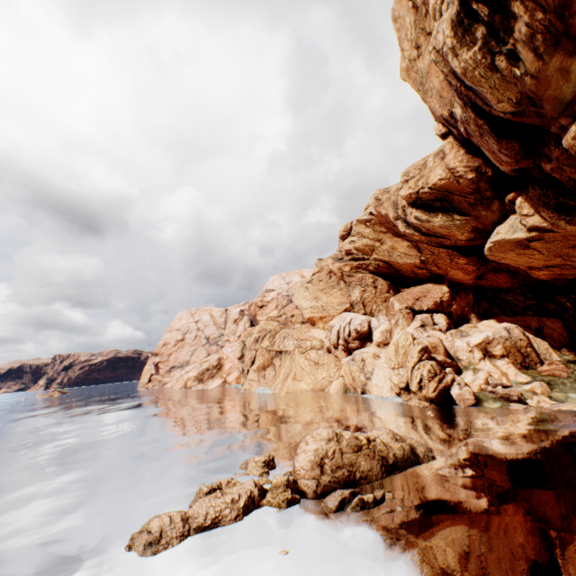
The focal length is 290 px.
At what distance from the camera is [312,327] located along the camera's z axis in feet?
222

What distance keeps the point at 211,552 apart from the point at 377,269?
5008cm

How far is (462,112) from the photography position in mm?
25953

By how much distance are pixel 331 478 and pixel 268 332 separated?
55.1 metres

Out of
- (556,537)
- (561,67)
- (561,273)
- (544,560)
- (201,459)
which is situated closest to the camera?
(544,560)

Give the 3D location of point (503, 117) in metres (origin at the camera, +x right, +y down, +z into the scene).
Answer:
(16.31, -12.91, 21.80)

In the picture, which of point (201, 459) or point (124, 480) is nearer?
point (124, 480)

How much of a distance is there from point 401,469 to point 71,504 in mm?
18507

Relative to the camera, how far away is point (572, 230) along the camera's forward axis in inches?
1029

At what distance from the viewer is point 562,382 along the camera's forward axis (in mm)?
30531

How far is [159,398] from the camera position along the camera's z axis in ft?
200

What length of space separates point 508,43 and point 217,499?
2959 centimetres

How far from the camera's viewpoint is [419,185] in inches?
1417

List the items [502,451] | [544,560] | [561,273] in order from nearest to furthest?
[544,560]
[502,451]
[561,273]

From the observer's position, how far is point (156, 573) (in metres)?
10.1

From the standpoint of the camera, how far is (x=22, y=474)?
2133 centimetres

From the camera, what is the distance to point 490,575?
347 inches

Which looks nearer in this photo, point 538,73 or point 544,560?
point 544,560

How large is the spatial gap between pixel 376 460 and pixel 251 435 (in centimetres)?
1401

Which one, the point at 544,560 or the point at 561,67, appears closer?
the point at 544,560

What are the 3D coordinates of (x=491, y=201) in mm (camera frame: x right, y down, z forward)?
(22650, -9650, 32000)

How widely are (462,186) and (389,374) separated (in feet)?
79.5

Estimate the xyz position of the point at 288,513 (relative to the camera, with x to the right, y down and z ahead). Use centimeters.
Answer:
(2, 1025, 1309)
